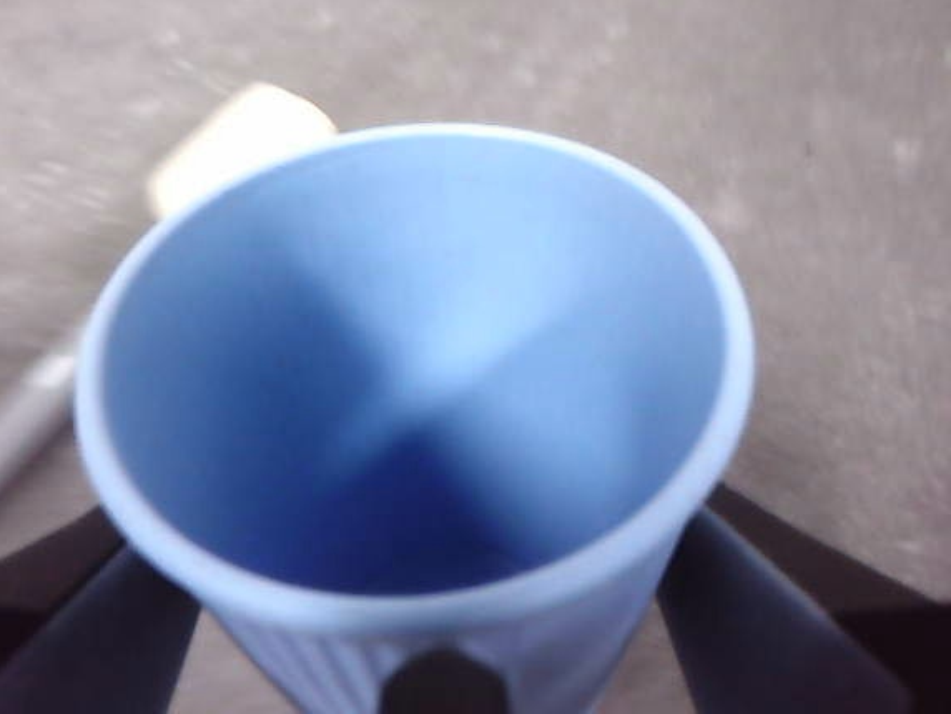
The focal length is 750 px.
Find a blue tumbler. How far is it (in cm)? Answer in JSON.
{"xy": [421, 413], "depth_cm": 14.4}
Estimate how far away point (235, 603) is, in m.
0.06
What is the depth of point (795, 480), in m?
0.23
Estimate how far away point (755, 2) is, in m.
0.42
